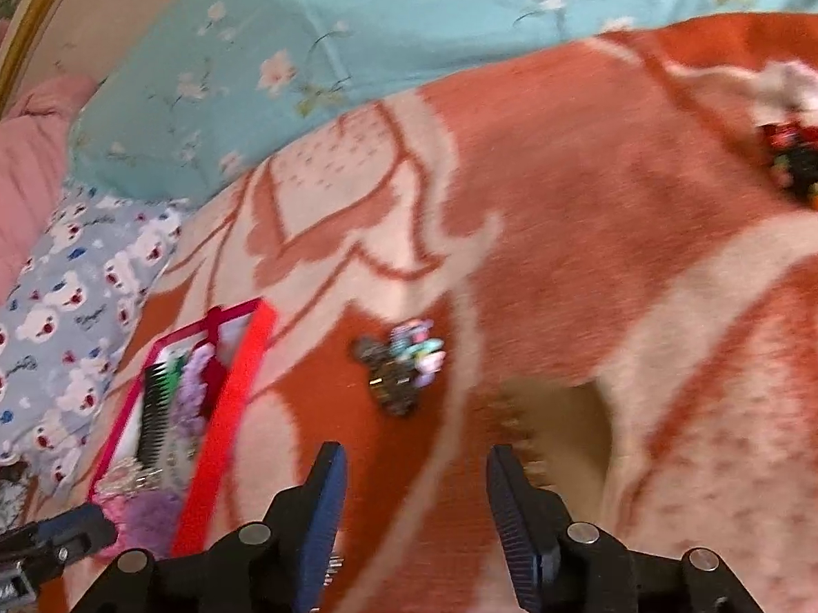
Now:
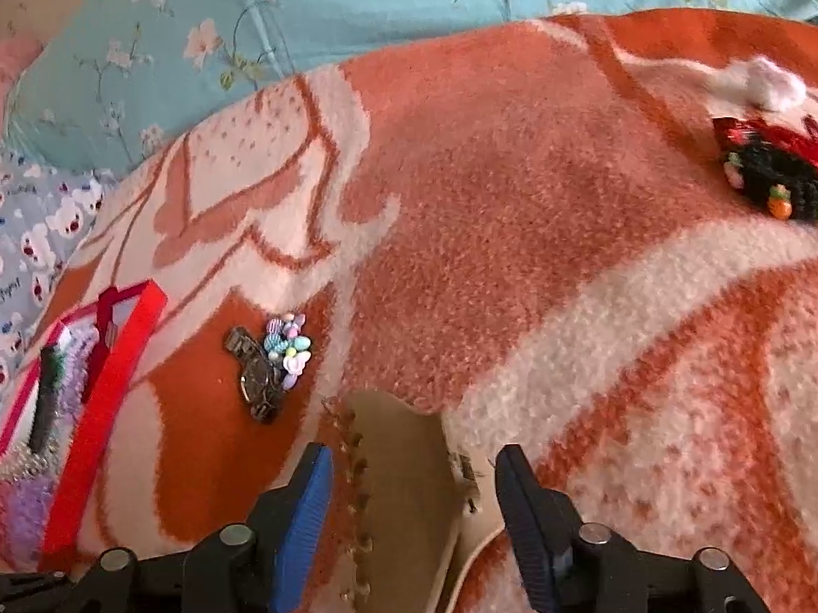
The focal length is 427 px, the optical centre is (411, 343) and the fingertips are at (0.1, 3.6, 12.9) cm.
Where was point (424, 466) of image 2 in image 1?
[588, 426]
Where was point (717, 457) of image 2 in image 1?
[790, 403]
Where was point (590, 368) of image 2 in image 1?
[690, 343]
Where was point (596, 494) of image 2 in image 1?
[705, 438]
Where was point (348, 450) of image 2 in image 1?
[509, 425]
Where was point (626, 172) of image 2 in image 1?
[694, 180]
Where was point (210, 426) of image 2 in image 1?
[347, 426]
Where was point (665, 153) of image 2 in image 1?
[723, 160]
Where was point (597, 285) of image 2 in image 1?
[688, 278]
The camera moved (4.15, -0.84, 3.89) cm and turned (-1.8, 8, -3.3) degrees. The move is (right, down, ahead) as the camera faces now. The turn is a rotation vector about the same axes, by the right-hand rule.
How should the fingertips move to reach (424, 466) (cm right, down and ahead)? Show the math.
In image 1: (588, 426)
Lens distortion: too large to triangulate
Depth ≈ 12.8 cm
Right of the camera = (x - centre x) · depth / focal length = (424 - 411) · 12.8 / 427 = 0.4 cm
Down from the camera = (y - centre y) · depth / focal length = (466 - 343) · 12.8 / 427 = 3.7 cm
Offset = (right, down, depth) - fingertips = (0.4, 3.7, 12.8) - (0.1, 3.6, 12.9) = (0.3, 0.1, -0.1) cm
Between the fingers? yes
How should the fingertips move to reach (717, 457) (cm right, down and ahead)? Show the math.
In image 1: (790, 403)
Lens distortion: too large to triangulate
Depth ≈ 11.6 cm
Right of the camera ≈ 10.6 cm
Down from the camera ≈ 4.0 cm
Offset = (right, down, depth) - fingertips = (10.6, 4.0, 11.6) - (0.1, 3.6, 12.9) = (10.5, 0.4, -1.3) cm
Between the fingers? no
